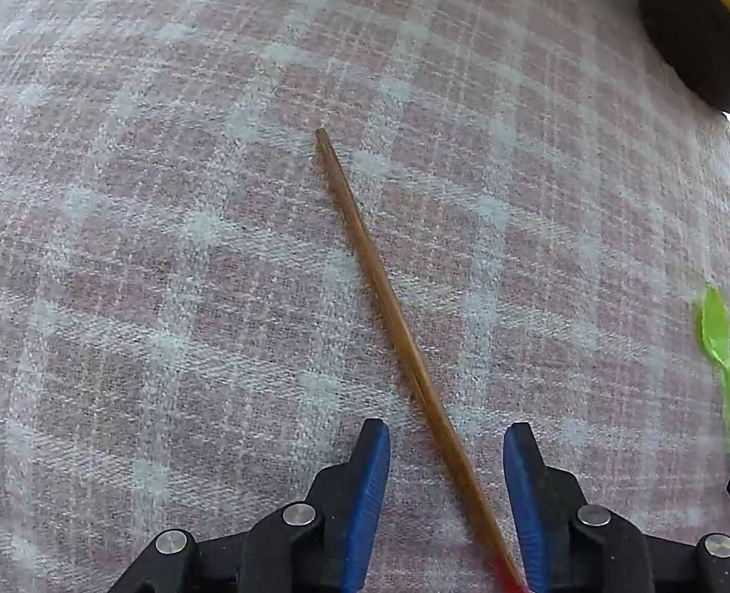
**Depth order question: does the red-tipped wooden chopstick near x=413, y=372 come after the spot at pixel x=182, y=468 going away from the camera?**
yep

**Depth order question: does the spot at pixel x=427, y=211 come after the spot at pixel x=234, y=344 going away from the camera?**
yep

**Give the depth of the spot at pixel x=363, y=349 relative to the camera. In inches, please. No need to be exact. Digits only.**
5

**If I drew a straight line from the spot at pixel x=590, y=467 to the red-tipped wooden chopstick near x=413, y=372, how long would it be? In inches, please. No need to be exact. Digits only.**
3

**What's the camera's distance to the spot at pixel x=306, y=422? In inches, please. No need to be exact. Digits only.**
5

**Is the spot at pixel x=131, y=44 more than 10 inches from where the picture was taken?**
nope

